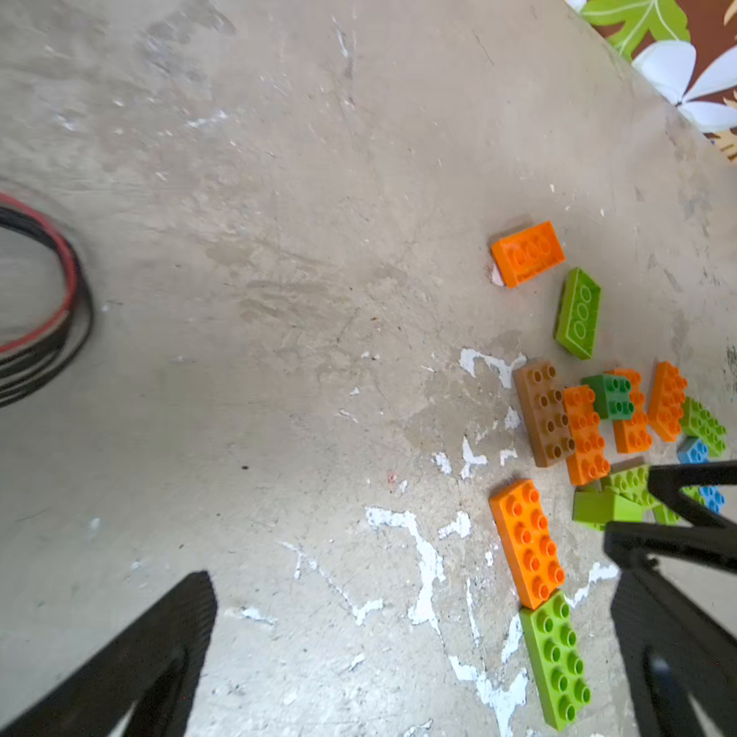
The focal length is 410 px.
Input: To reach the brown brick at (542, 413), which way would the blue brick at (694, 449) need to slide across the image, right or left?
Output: left
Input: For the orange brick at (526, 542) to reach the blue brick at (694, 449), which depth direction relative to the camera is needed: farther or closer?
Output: farther
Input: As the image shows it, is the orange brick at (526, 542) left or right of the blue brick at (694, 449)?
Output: left
